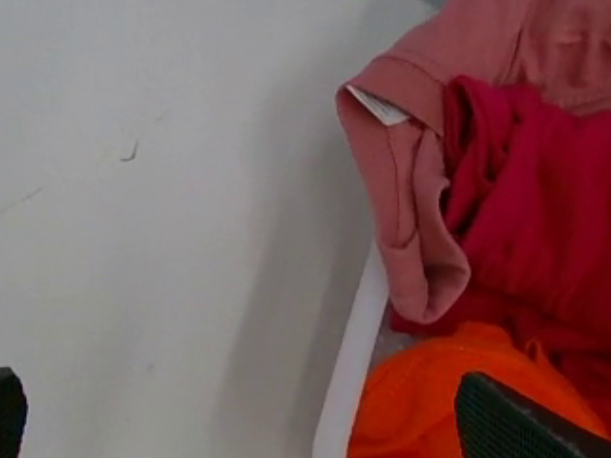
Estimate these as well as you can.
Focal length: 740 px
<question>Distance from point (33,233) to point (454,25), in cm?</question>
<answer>~22.8cm</answer>
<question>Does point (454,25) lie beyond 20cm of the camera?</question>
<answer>yes</answer>
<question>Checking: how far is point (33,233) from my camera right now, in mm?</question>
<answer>~371mm</answer>
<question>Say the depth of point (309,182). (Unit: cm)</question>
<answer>~43.8cm</answer>
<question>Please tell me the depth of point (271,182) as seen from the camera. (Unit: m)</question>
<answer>~0.430m</answer>
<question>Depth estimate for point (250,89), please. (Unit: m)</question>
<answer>~0.446m</answer>
